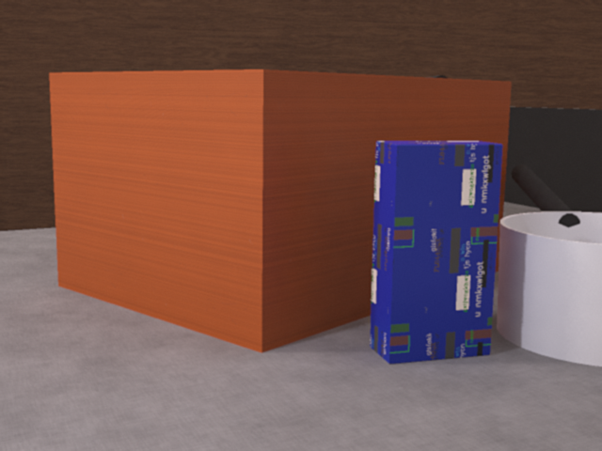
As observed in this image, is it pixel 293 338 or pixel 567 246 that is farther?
pixel 293 338

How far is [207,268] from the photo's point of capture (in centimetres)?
62.8

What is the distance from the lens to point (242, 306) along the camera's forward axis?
0.605 metres

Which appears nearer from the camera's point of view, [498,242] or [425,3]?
[498,242]

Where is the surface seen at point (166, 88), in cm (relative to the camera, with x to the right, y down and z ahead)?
(-11.3, -11.5, 63.6)

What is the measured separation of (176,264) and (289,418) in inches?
8.79

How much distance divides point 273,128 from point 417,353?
0.205 m

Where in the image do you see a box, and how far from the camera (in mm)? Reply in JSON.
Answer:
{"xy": [434, 249], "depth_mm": 568}

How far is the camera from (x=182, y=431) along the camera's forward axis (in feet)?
1.496

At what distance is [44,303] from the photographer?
725 mm

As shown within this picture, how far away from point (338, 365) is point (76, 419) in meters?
0.196

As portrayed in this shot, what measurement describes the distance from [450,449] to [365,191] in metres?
0.286

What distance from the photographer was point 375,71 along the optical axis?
3792 millimetres

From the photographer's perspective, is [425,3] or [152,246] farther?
[425,3]

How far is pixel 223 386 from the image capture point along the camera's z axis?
1.729 feet

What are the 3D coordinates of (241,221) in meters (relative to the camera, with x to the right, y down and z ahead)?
(-0.047, -0.003, 0.594)

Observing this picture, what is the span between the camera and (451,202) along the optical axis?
22.28 inches

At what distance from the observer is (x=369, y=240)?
686 mm
